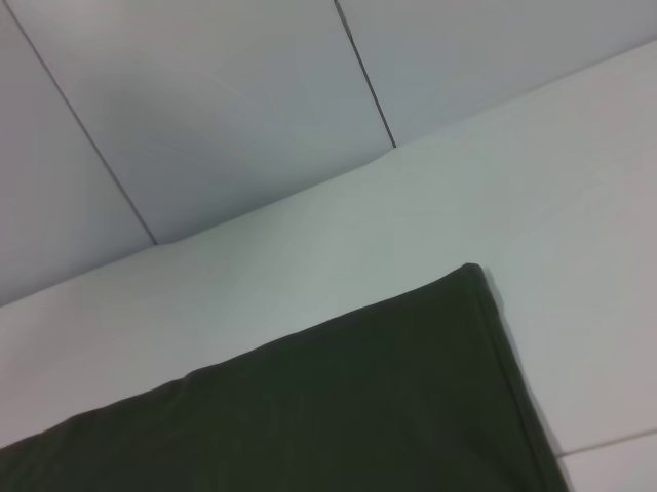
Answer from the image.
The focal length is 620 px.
Judging by eye, the spot at pixel (348, 444) is 38 cm from the camera.
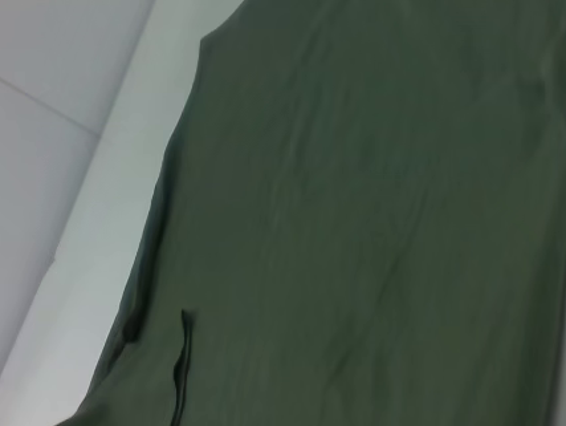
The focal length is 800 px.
Judging by eye, the spot at pixel (186, 93) is 90 cm from the camera.
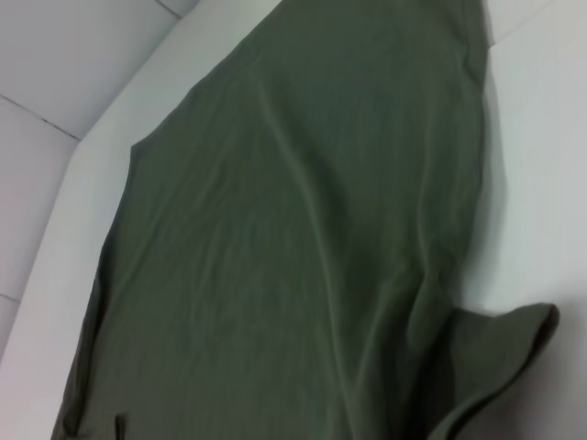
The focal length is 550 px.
Judging by eye, the spot at pixel (570, 378) is 21 cm from the camera.
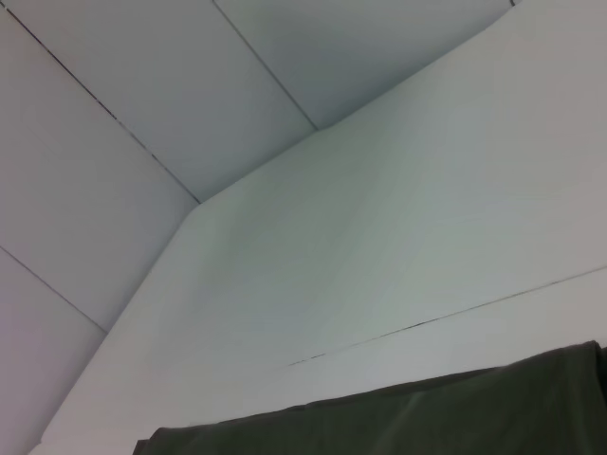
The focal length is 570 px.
Judging by eye, the spot at pixel (150, 159) is 126 cm from the camera.
